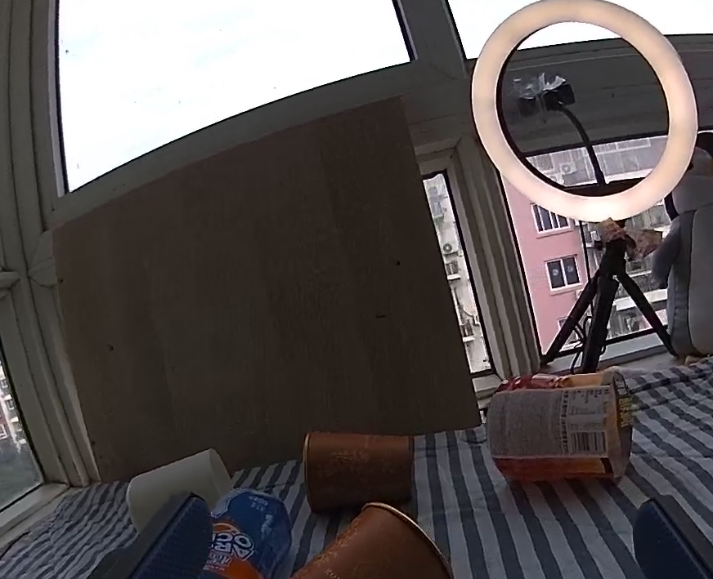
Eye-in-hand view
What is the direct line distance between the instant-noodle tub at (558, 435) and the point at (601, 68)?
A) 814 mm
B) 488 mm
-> B) 488 mm
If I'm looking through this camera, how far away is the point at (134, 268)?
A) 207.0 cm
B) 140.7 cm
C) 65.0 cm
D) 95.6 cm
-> C) 65.0 cm
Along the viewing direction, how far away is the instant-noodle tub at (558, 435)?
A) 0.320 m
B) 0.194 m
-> A) 0.320 m
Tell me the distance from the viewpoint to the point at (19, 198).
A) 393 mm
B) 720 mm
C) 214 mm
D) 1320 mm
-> B) 720 mm
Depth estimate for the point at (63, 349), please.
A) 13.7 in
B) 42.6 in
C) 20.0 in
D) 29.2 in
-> D) 29.2 in
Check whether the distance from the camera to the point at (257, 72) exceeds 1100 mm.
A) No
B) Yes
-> A) No
